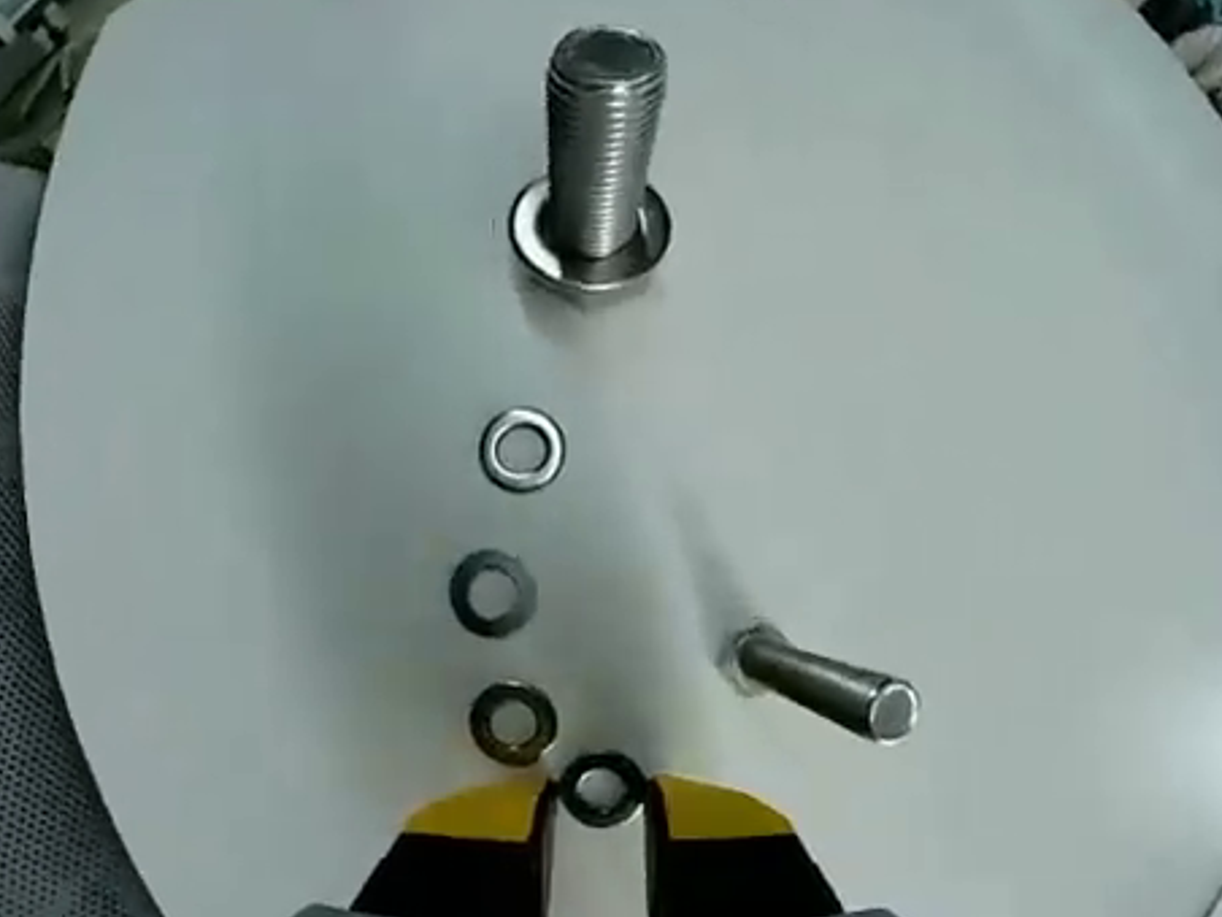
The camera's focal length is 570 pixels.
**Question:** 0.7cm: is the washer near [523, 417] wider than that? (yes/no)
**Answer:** yes

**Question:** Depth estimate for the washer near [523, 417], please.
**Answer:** Close to 125mm.

